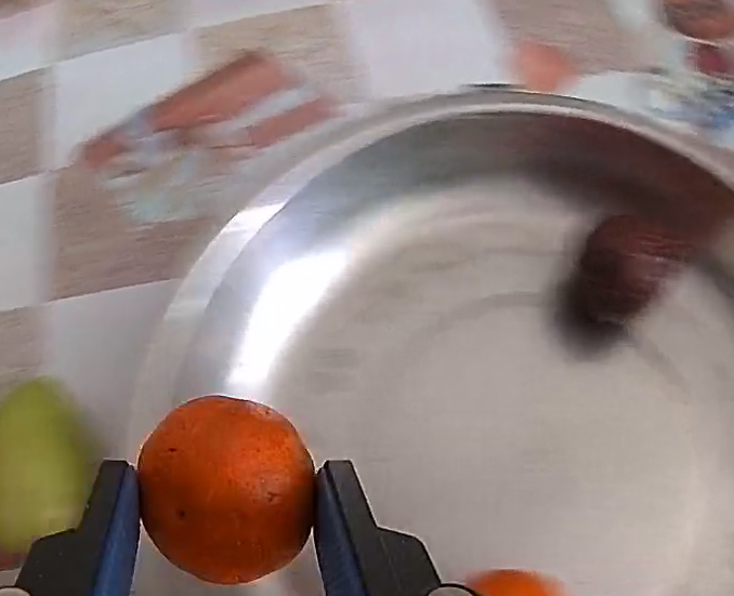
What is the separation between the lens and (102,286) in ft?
0.73

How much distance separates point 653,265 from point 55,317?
0.20 metres

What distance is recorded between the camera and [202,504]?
11.3cm

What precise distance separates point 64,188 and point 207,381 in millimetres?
114

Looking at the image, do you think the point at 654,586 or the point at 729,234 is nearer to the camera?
the point at 654,586

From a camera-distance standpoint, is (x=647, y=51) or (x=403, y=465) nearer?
(x=403, y=465)

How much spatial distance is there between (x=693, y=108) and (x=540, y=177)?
0.318 feet

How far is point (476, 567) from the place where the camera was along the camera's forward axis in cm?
18.0

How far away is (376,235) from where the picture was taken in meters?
0.22

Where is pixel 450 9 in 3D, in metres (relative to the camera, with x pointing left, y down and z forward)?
(-0.042, -0.128, 0.279)

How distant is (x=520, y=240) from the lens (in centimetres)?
23.0

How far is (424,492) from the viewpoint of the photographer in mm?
191

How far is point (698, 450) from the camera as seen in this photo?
19.6 centimetres

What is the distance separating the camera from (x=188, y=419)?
0.12m

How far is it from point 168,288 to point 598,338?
0.15m

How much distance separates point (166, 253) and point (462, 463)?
12.4 centimetres

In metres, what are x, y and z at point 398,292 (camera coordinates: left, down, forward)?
(-0.011, -0.002, 0.221)

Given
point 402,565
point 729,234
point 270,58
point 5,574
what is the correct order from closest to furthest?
point 402,565
point 5,574
point 729,234
point 270,58

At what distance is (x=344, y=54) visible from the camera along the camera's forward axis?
10.47 inches

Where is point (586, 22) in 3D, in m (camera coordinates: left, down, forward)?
(-0.106, -0.124, 0.277)

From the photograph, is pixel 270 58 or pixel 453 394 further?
pixel 270 58

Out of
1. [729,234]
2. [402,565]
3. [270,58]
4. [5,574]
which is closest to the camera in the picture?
[402,565]

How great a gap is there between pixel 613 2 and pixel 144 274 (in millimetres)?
248
